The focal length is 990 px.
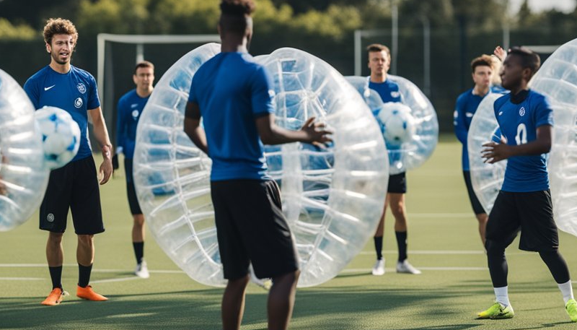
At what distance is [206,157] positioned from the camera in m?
6.51

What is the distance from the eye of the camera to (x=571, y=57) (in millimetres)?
7973

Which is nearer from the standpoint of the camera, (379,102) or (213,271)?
(213,271)

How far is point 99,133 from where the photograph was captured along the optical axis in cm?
891

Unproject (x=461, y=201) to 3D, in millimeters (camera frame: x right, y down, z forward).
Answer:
(3326, 693, 19104)

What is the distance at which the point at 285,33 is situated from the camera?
43857 mm

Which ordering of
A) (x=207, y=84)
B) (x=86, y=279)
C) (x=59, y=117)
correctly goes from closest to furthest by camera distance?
(x=207, y=84) < (x=59, y=117) < (x=86, y=279)

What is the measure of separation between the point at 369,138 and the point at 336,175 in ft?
1.02

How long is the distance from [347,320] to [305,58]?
2.44 m

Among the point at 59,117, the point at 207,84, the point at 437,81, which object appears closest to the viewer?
the point at 207,84

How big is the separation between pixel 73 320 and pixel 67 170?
5.09 feet

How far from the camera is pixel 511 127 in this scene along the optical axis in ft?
24.7

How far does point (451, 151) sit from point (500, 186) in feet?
84.9

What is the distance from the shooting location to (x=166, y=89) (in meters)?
6.61

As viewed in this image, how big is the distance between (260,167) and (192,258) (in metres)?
0.94

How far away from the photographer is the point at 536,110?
7286mm

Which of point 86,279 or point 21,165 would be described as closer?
point 21,165

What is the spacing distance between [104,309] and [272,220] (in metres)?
3.34

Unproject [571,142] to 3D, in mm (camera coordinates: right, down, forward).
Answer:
(2229, -176, 7804)

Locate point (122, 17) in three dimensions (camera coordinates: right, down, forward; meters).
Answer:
(-11.04, -9.81, 65.85)

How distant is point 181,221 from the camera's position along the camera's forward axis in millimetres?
6406

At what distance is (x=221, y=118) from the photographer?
5776 millimetres

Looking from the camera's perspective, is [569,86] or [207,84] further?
[569,86]
